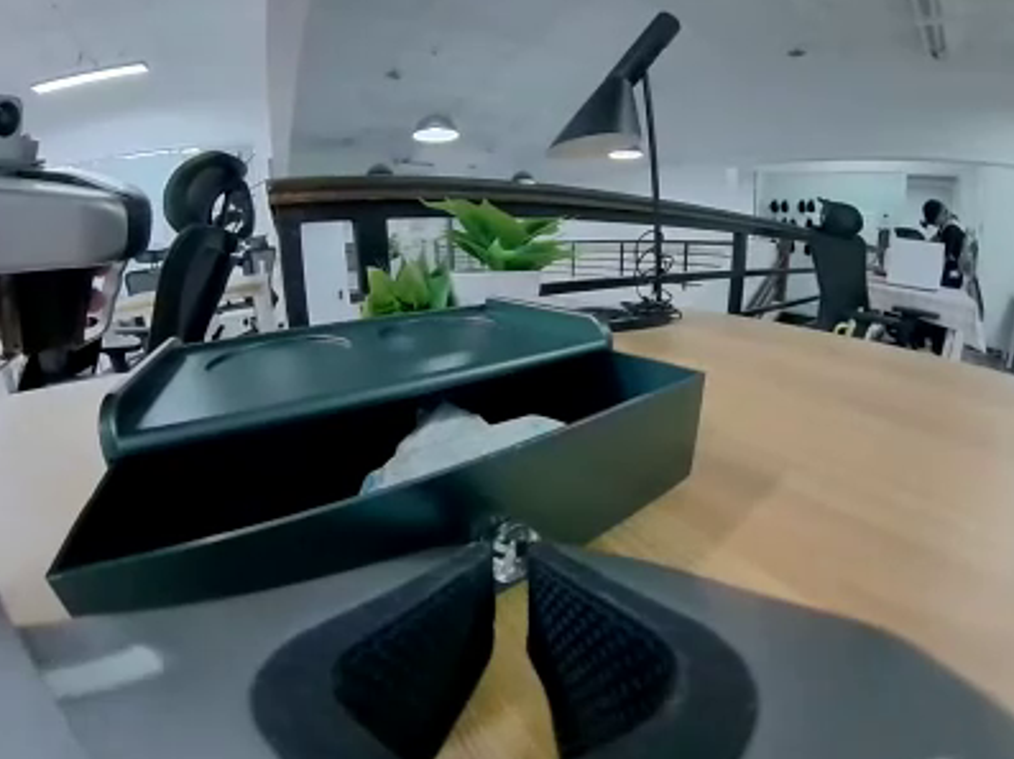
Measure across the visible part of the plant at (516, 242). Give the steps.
Real size ≈ 13.1 cm
Endpoints: (453, 227), (568, 254)
Apparent size = √((568 - 453)² + (254 - 227)²) = 118 px
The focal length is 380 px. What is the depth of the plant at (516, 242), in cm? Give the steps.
Depth = focal length · real size / apparent size = 380 · 13.1 / 118 = 42.2 cm
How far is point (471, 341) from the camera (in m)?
0.24
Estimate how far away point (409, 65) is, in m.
3.88
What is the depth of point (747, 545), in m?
0.16
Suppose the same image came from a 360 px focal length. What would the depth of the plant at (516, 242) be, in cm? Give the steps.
Depth = focal length · real size / apparent size = 360 · 13.1 / 118 = 40.0 cm
